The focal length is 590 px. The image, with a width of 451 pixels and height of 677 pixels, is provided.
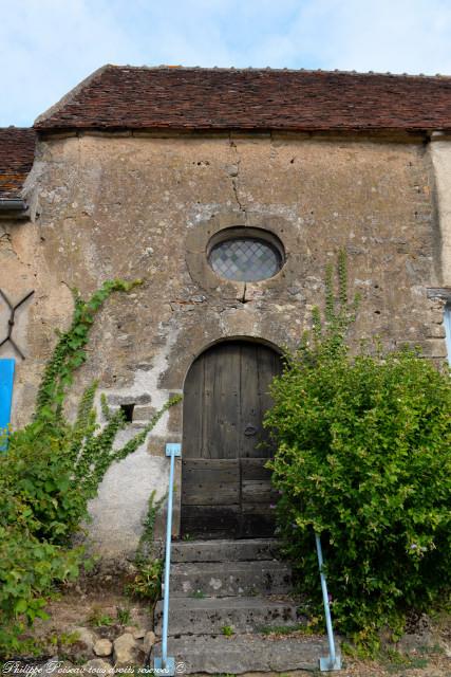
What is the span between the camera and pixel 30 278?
636 cm

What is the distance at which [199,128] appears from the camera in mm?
6758

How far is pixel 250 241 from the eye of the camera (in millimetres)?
6805

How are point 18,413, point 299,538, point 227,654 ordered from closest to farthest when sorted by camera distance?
point 227,654, point 299,538, point 18,413

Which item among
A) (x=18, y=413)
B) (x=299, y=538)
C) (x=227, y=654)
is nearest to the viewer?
(x=227, y=654)

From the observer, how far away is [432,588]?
4621 millimetres

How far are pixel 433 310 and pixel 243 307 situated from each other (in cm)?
208

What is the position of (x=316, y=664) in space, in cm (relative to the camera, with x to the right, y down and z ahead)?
(63, 228, 416)

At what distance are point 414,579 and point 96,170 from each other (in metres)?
5.21

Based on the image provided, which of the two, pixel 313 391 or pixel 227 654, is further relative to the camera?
pixel 313 391

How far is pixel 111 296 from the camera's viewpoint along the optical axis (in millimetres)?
6336

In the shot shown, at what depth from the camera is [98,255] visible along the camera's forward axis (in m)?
6.45

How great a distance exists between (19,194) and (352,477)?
4472mm

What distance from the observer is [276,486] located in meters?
5.00

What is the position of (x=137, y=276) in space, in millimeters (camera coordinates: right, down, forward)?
(-943, -665, 6398)

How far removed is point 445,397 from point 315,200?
2.83 meters

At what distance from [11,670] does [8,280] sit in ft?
12.3

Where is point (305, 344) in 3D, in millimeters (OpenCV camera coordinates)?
(830, 60, 6152)

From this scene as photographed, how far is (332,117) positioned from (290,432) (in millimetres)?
4009

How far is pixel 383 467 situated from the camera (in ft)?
14.6

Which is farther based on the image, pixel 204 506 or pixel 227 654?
pixel 204 506

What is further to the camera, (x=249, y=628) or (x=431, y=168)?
(x=431, y=168)

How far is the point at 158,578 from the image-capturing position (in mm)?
5234
